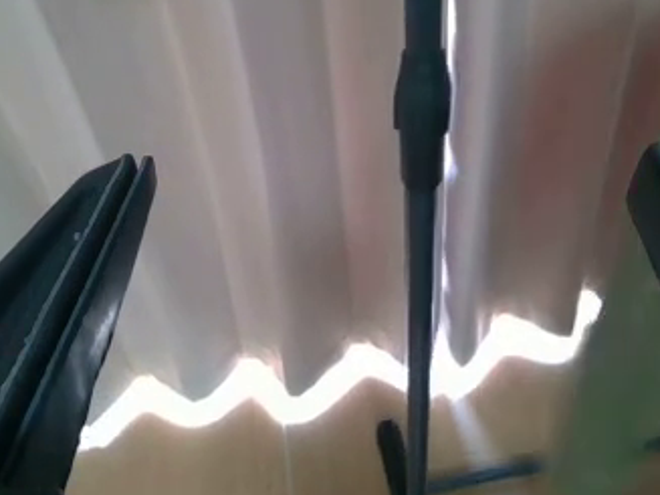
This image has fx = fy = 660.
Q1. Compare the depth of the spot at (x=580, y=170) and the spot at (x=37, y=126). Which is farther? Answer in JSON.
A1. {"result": "spot at (x=580, y=170)"}

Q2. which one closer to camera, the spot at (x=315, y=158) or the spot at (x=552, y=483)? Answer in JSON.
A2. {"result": "spot at (x=315, y=158)"}

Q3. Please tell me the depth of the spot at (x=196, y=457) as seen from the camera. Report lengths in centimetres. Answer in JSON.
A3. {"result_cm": 108.0}

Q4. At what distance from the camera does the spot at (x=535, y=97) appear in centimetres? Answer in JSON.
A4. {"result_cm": 74.2}

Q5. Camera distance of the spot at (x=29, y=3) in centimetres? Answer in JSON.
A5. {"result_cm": 58.2}

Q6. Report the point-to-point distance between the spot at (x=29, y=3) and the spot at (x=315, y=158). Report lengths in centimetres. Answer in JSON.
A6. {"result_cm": 35.8}

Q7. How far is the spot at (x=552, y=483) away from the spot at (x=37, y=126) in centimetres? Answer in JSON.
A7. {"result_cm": 84.0}

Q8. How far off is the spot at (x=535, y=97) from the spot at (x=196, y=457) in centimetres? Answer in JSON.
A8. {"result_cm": 75.1}

